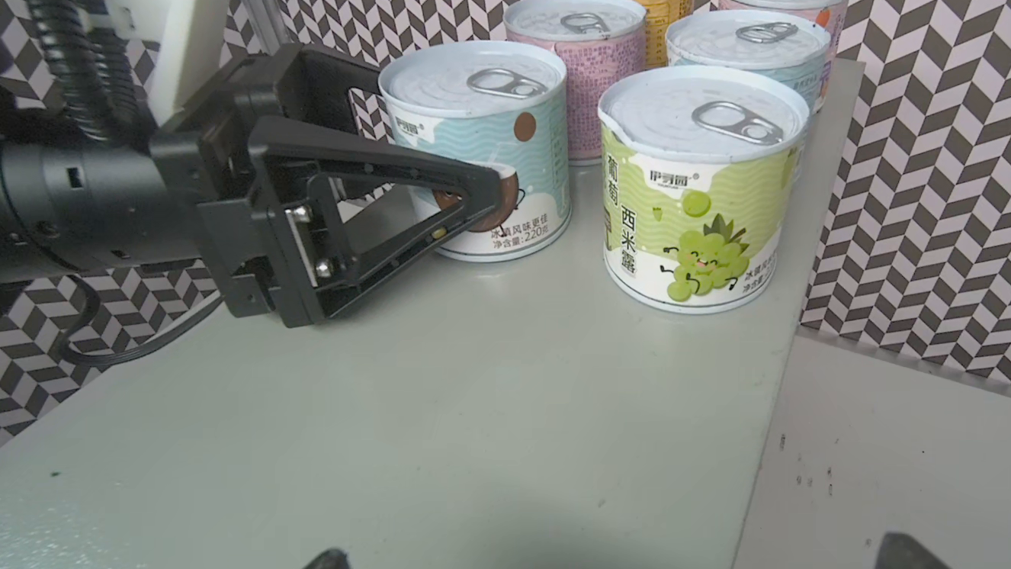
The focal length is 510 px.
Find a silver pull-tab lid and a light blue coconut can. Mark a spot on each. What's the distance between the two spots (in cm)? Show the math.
Silver pull-tab lid: at (724, 118), depth ≈ 17.8 cm
Light blue coconut can: at (476, 96), depth ≈ 19.7 cm
Offset across the image ≈ 9.2 cm
Depth offset = 19.7 - 17.8 = 1.9 cm
Distance = √(offset across the image² + depth offset²) = √(9.2² + 1.9²) = 9.4 cm
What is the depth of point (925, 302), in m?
0.568
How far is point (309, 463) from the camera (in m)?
0.154
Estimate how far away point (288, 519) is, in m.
0.142
